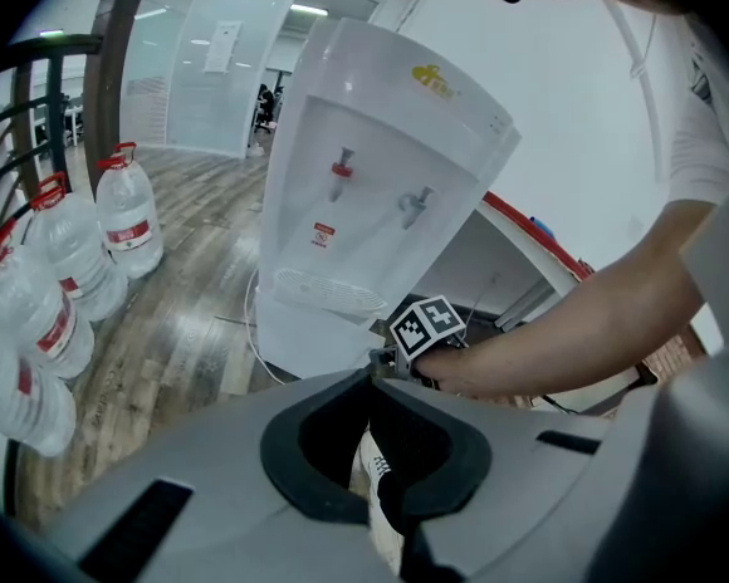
Operator: Please give distance of the point at (294, 241) from the point at (367, 172). Report lengths in inches. Roughly is fine. Just the number.
Robot: 7
Operator: Please give distance of the point at (333, 174) from the point at (514, 287). Report lengths in inches. Roughly is fine. Just the number.
Robot: 56
Operator: Please give distance of the point at (280, 226) from the point at (395, 280). Report lengths in inches. Roughly is fine. Just the number.
Robot: 9
Operator: The point at (280, 226) is less than 6.8 inches from camera, true? Yes or no?
Robot: no
Operator: Tell me: the point at (514, 287) or the point at (294, 241), which is nearer the camera?
Robot: point at (294, 241)
Operator: What is the depth value of the point at (367, 172) (inches)? Roughly is fine. Just the number.
Robot: 9
Operator: For this image, determine the depth of the point at (333, 174). Report lengths in inches. Roughly is fine. Just the number.
Robot: 8
Operator: camera to the point at (395, 280) distance pls
Report lengths in inches. Roughly is fine. Just the number.
Robot: 15
